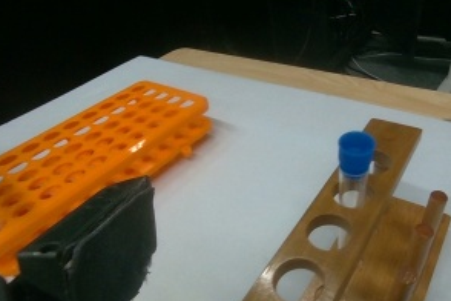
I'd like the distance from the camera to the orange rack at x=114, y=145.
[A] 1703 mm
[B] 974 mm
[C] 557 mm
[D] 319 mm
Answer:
[D] 319 mm
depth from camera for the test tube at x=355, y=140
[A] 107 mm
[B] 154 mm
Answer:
[B] 154 mm
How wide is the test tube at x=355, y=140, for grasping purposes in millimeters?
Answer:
13 mm
